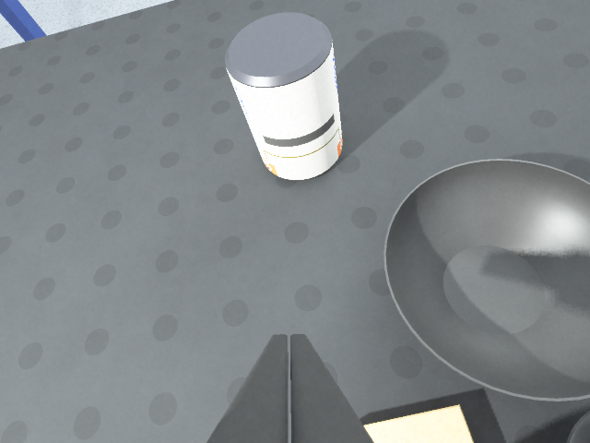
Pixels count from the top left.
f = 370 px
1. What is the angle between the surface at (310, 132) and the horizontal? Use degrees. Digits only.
90
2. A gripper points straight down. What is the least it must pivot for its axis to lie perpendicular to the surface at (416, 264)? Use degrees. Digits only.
40
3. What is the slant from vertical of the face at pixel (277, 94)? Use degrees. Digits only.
0
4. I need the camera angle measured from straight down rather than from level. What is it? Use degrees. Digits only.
31
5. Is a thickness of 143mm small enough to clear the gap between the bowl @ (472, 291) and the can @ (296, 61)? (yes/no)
no
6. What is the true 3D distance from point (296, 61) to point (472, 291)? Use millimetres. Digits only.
191
